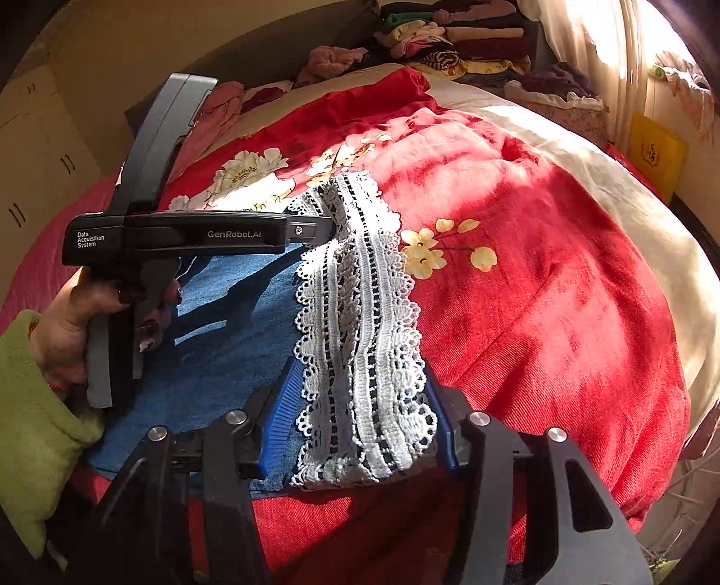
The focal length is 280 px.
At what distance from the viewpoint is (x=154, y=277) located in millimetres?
111

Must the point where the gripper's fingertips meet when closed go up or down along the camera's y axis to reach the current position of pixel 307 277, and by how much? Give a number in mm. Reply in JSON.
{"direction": "up", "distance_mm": 48}

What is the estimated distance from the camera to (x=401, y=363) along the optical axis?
0.324 feet

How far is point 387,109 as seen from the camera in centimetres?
39.2

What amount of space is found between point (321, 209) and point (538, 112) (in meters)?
1.356

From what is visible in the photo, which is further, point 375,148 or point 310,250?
point 375,148

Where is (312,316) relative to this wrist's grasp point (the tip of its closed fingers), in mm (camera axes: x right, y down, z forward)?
(-26, -26, 19)

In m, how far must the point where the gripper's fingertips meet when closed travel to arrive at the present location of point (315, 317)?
0.039

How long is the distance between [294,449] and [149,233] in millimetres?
116

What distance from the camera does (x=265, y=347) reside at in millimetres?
148

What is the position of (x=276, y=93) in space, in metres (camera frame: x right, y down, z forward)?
(-0.484, -1.211, 1.272)

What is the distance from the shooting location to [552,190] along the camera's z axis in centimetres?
17.5

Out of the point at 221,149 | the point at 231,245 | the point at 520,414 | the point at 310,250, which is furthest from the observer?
the point at 221,149

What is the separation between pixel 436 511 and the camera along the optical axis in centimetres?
7.9

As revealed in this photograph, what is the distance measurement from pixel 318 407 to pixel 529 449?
3.49 inches

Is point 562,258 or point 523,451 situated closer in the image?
point 523,451

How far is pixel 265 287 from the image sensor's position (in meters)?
0.176

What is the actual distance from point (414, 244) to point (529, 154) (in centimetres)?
17.3

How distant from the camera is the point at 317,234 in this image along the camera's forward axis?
173 millimetres

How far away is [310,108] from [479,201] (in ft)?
1.278

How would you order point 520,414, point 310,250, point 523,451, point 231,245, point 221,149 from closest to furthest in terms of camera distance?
point 523,451 < point 520,414 < point 231,245 < point 310,250 < point 221,149

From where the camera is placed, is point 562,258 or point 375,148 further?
point 375,148

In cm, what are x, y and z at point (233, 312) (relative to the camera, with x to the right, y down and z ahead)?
(-8.2, 1.1, 17.1)

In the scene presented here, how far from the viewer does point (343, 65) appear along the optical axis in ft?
3.767

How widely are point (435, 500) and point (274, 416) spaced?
0.070 meters

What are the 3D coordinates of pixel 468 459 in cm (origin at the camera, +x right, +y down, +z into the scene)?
(3.0, 4.4, 6.1)

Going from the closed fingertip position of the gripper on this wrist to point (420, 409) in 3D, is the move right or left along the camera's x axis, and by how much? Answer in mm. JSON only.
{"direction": "right", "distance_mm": 20}
